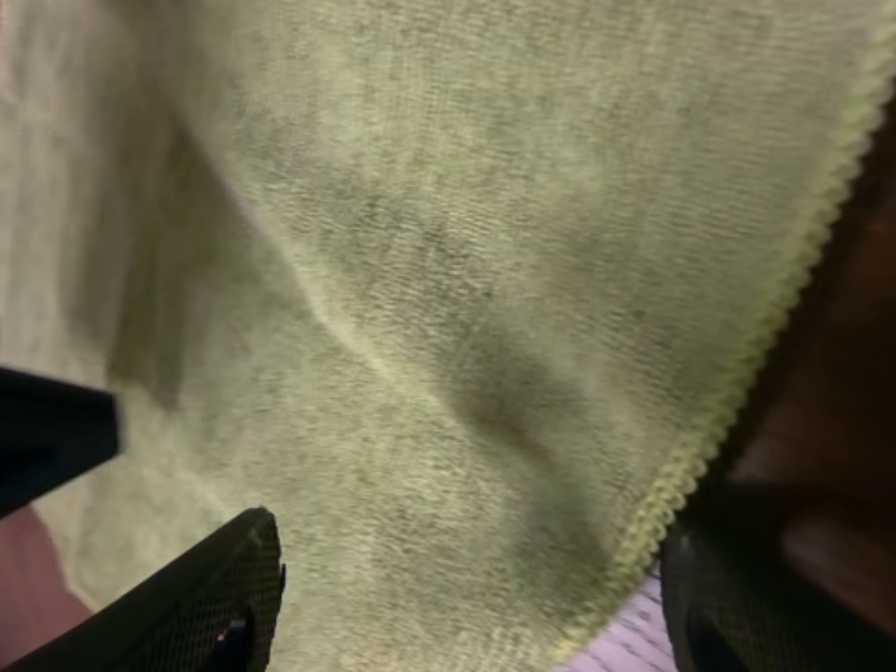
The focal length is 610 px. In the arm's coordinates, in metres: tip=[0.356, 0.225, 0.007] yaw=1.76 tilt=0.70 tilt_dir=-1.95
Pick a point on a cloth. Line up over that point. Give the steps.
Cloth: at (409, 234)
Where the gripper would land: (518, 522)
Gap right in the picture ≈ -0.025 m
Gap up in the picture ≈ 0.053 m
Picture right, in the arm's axes = (cos(yaw), sin(yaw)) = (cos(1.76), sin(1.76)) = (-0.188, 0.982)
Picture up, in the arm's axes = (-sin(yaw), cos(yaw)) = (-0.982, -0.188)
Move = gap right * picture right + gap up * picture up = -0.025 * (-0.188, 0.982) + 0.053 * (-0.982, -0.188) = (-0.047, -0.035) m
Goal = tip + move = (0.356, 0.225) + (-0.047, -0.035) = (0.309, 0.190) m
Distance to move = sqrt((-0.047)^2 + (-0.035)^2) = 0.059 m
Lined up before the move (within 0.02 m)? 0.059 >= 0.02, so no
